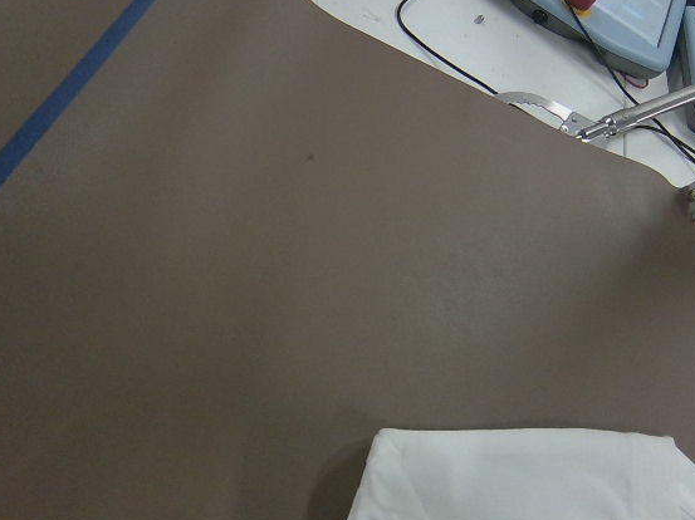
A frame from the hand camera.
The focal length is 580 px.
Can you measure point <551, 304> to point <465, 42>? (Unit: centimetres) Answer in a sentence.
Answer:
Measured point to point, point <551, 304> and point <465, 42> are 37 cm apart.
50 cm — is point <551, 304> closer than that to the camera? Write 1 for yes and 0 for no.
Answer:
1
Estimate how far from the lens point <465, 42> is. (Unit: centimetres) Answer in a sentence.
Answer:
The range from the camera to point <465, 42> is 60 cm.
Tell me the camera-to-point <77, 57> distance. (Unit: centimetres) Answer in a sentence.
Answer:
The depth of point <77, 57> is 30 cm.
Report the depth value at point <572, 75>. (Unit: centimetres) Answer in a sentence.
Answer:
The range from the camera to point <572, 75> is 63 cm.
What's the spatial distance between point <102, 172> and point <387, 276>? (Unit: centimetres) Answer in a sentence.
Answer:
The real-world distance between point <102, 172> and point <387, 276> is approximately 14 cm.
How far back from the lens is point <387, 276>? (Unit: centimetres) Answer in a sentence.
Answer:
Along the camera's viewing axis, point <387, 276> is 29 cm out.
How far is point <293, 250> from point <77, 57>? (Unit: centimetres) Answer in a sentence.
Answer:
Between point <293, 250> and point <77, 57>, the distance is 15 cm.
